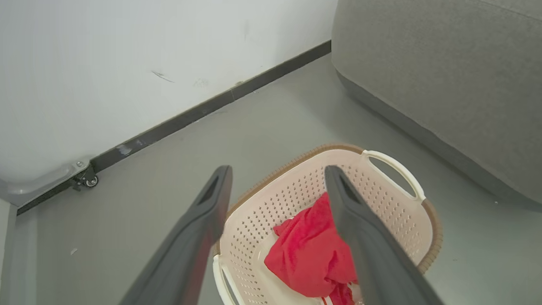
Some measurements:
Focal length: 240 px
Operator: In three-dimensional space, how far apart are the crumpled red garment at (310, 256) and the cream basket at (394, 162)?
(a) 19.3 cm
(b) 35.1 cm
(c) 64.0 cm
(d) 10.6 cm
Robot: (a) 19.3 cm
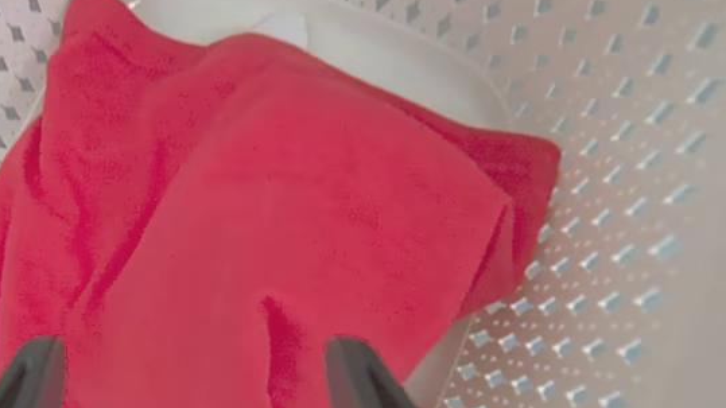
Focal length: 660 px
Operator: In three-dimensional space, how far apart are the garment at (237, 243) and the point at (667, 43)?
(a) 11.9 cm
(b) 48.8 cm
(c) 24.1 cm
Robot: (a) 11.9 cm
